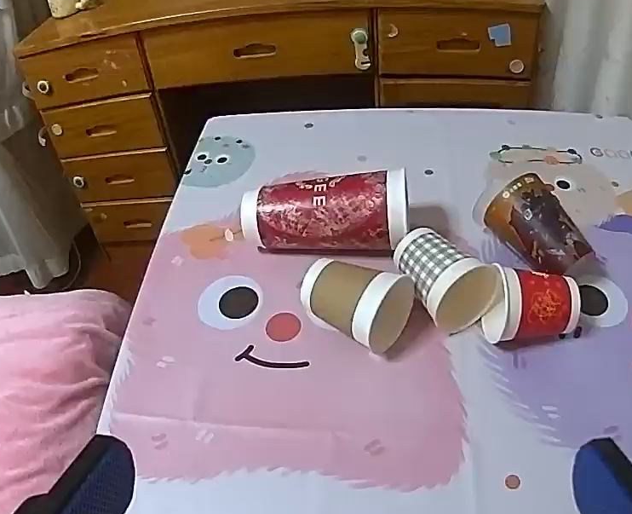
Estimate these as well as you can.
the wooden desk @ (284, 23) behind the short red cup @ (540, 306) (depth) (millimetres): 591
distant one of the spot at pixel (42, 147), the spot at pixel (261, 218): spot at pixel (42, 147)
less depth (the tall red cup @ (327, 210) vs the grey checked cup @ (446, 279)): grey checked cup
